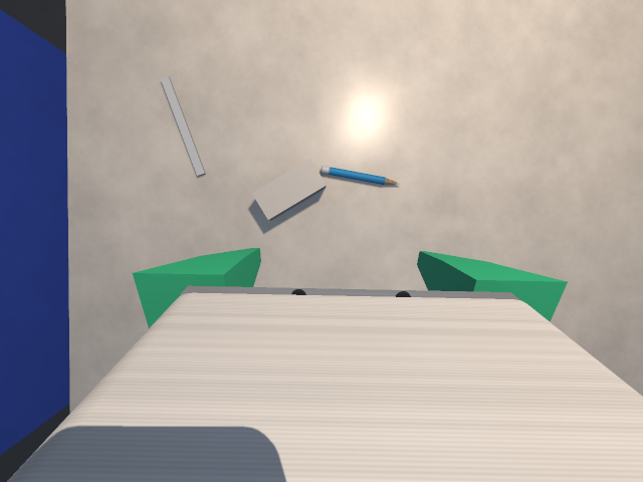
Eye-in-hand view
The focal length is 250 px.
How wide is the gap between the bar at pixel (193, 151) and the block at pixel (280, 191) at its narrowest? Approximately 5.7 centimetres
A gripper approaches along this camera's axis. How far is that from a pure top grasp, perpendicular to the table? Approximately 5 deg
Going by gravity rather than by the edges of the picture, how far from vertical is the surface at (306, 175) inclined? Approximately 90 deg
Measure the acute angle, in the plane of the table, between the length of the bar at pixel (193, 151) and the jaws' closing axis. Approximately 70 deg
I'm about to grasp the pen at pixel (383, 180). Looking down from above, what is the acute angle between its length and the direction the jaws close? Approximately 9 deg
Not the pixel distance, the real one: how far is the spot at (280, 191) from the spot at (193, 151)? Approximately 10.2 centimetres
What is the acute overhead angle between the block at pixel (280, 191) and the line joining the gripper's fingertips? Approximately 32 deg
